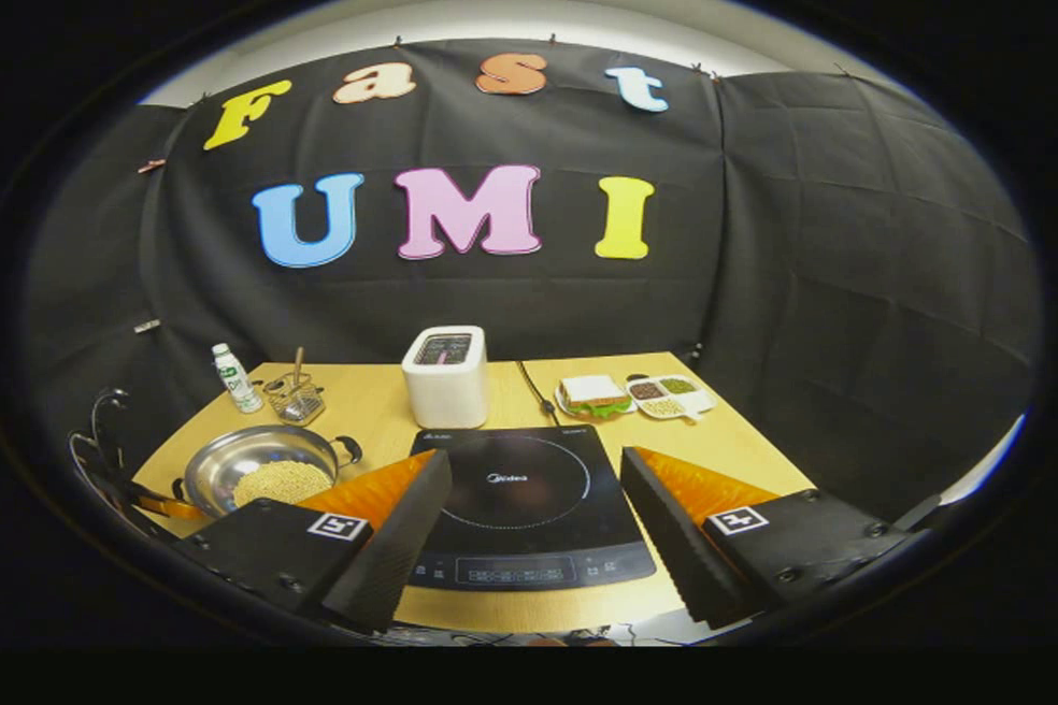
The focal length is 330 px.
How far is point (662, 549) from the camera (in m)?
0.081
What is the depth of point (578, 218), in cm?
74.2
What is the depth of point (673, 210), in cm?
75.6
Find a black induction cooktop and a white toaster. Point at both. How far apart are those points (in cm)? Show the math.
Black induction cooktop: pixel (535, 529), depth: about 28.3 cm
White toaster: pixel (445, 370), depth: about 46.2 cm
Difference across the image: about 21.6 cm
Depth difference = 46.2 - 28.3 = 17.9 cm
Straight-line distance = sqrt(difference across the image^2 + depth difference^2) = sqrt(21.6^2 + 17.9^2) = 28.1 cm
